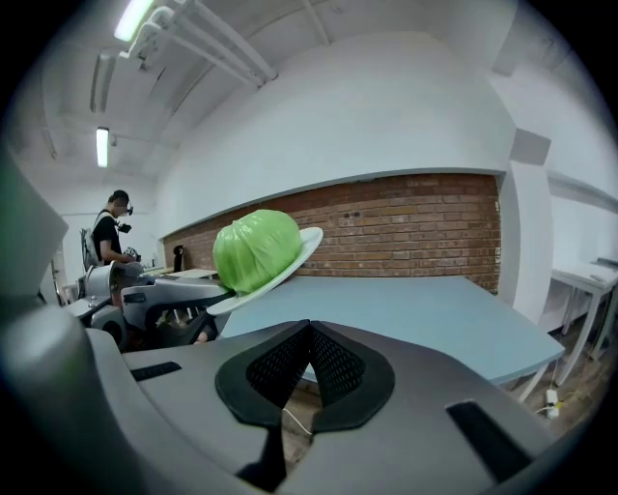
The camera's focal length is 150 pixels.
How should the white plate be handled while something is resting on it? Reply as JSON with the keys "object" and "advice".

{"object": "white plate", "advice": "Grip the rim firmly and bring the plate level slowly so that nothing slides off."}

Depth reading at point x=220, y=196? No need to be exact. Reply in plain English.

Estimated at 130 centimetres.

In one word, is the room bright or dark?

Bright

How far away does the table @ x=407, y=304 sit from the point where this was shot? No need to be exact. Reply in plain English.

It's 53 centimetres away.

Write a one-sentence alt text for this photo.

A wide-angle view past a gripper's jaws shows a light blue table, a tilted white plate with a round green item, and a brick wall panel in a white room.

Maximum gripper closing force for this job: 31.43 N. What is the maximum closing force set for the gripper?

The maximum gripper closing force is set to 31.43 N.

